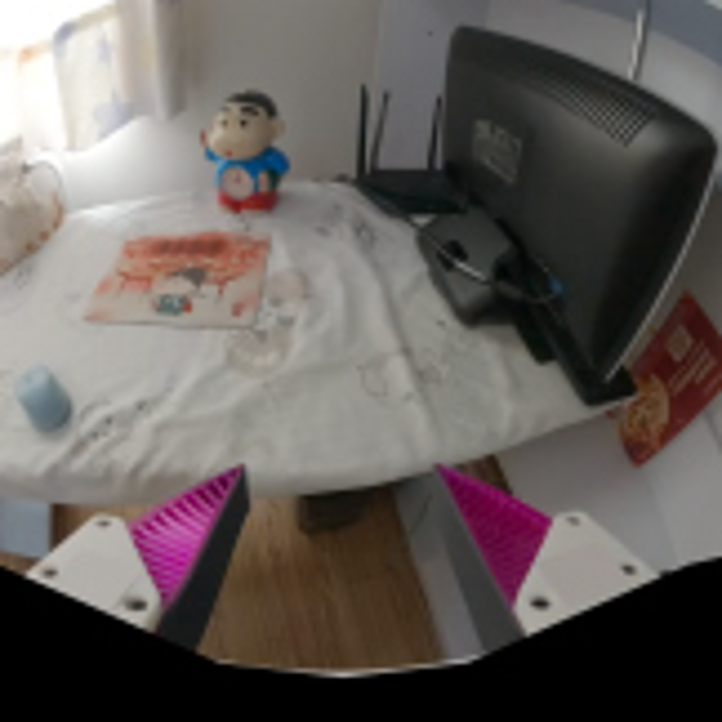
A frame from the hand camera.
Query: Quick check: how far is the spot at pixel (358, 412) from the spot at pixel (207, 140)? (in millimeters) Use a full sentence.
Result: Taking depth into account, the spot at pixel (358, 412) and the spot at pixel (207, 140) are 534 mm apart.
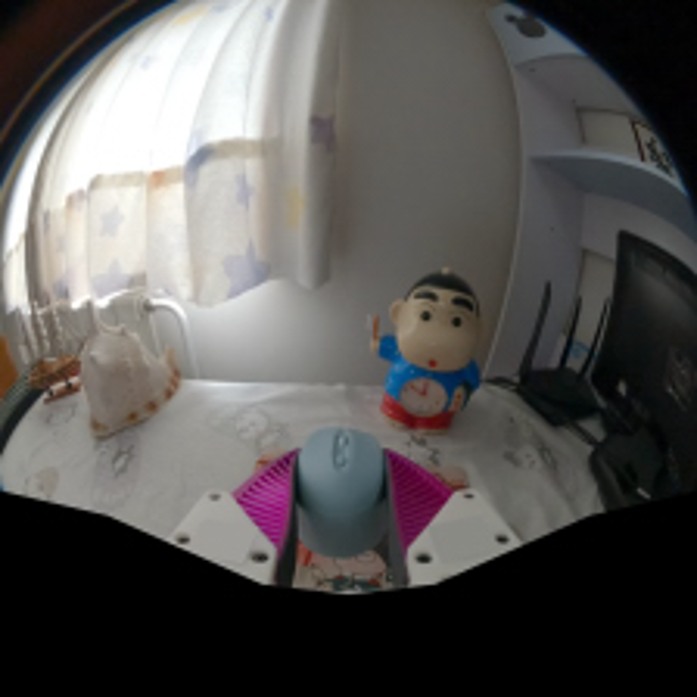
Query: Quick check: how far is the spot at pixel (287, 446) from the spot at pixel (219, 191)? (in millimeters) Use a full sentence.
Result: Taking depth into account, the spot at pixel (287, 446) and the spot at pixel (219, 191) are 439 mm apart.
